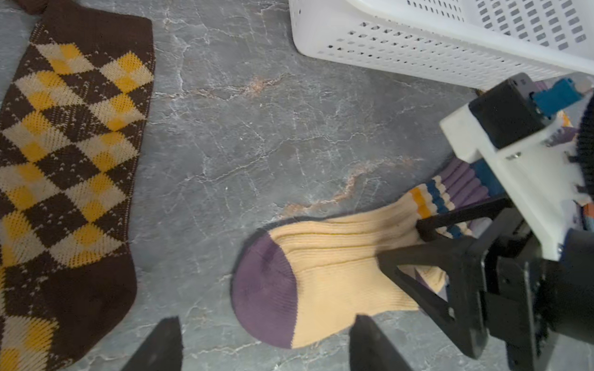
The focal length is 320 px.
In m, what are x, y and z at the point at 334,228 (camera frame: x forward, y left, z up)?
(0.260, -0.028, -0.031)

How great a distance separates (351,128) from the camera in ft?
0.987

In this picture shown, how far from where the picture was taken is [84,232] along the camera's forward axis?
0.173m

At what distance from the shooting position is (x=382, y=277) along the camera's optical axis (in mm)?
272

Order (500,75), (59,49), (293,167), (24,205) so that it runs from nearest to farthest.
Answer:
(24,205) → (59,49) → (293,167) → (500,75)

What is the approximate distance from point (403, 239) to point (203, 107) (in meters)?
0.194

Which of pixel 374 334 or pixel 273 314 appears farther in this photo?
pixel 273 314

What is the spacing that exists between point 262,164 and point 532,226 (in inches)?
6.45

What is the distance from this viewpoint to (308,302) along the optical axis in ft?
0.791

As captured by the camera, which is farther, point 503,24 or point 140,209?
point 503,24

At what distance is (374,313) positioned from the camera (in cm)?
26.8

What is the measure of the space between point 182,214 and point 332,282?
4.80 inches

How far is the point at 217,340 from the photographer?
8.09 inches

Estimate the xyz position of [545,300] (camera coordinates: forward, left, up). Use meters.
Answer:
(0.186, -0.125, -0.054)

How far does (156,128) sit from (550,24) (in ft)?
1.442

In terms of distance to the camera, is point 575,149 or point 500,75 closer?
point 575,149

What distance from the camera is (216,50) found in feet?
0.814

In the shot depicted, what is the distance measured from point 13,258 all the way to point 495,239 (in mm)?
255

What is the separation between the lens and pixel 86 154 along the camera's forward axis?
17.8cm

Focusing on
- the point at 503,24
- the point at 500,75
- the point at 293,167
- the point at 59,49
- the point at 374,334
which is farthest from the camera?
the point at 503,24

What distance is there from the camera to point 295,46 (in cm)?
29.0

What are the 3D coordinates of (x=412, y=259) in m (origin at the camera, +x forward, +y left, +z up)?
(0.223, -0.073, -0.044)

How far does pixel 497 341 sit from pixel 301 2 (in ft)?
1.088
